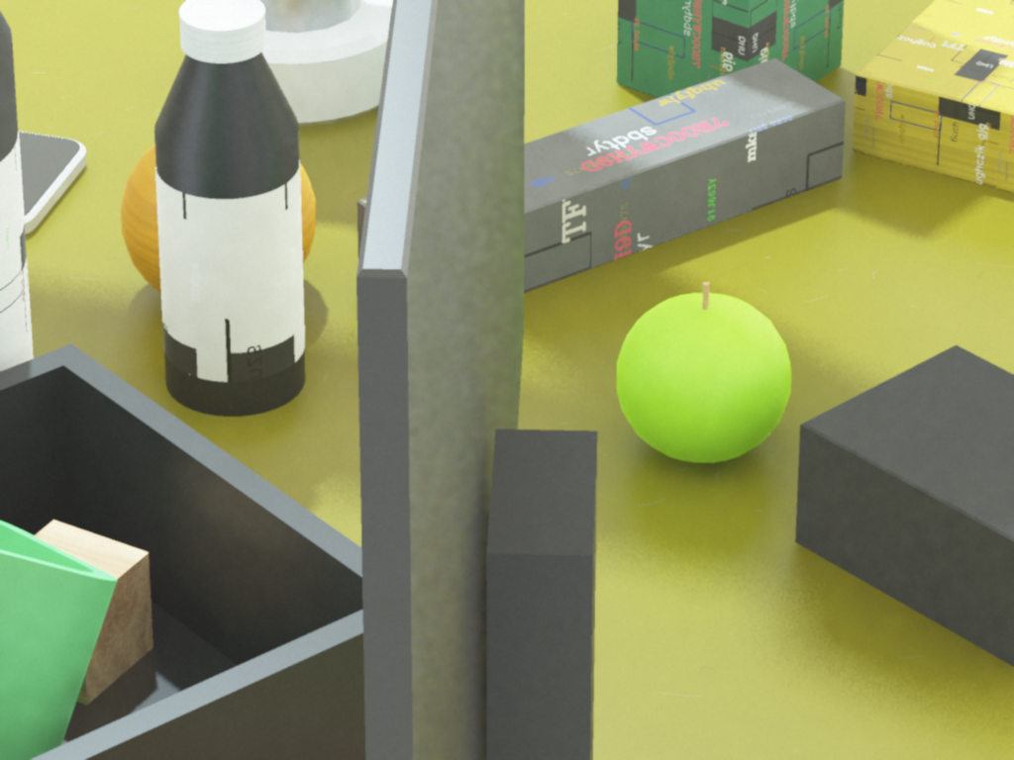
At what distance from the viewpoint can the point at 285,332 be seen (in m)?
1.626

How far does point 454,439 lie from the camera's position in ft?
2.933

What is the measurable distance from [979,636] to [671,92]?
40.1 cm

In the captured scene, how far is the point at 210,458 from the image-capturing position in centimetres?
146.6

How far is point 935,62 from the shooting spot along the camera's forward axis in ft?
5.888

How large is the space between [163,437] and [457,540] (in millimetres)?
565

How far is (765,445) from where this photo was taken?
63.66 inches

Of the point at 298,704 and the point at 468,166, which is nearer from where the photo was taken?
the point at 468,166

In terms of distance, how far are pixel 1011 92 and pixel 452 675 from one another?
0.909m

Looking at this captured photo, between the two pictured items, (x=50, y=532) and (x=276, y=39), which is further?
(x=276, y=39)

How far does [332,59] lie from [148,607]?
15.01 inches

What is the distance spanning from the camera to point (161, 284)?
1627mm

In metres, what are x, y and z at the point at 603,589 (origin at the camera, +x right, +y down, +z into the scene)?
(0.033, 0.072, 1.538)

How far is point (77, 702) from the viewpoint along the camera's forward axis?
4.832 feet

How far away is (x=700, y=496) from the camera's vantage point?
1.588 m

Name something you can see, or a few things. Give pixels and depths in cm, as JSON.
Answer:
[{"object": "box", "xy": [673, 167], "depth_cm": 172.7}]

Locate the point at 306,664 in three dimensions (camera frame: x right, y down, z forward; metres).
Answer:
(-0.061, 0.087, 1.370)
